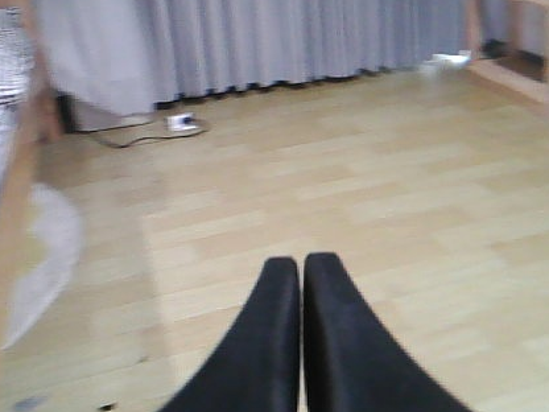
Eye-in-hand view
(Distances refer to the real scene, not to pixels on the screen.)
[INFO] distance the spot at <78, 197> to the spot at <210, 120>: 739 millimeters
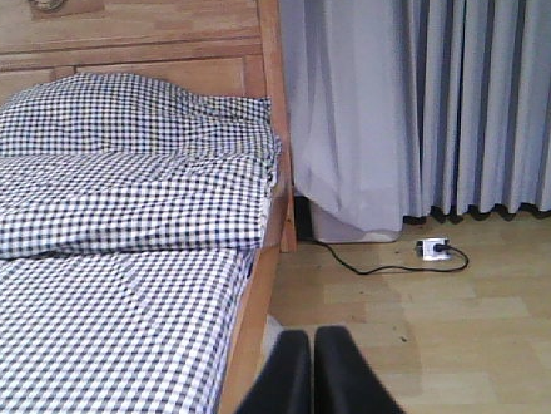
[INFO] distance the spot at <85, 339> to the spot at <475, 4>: 1778 millimeters
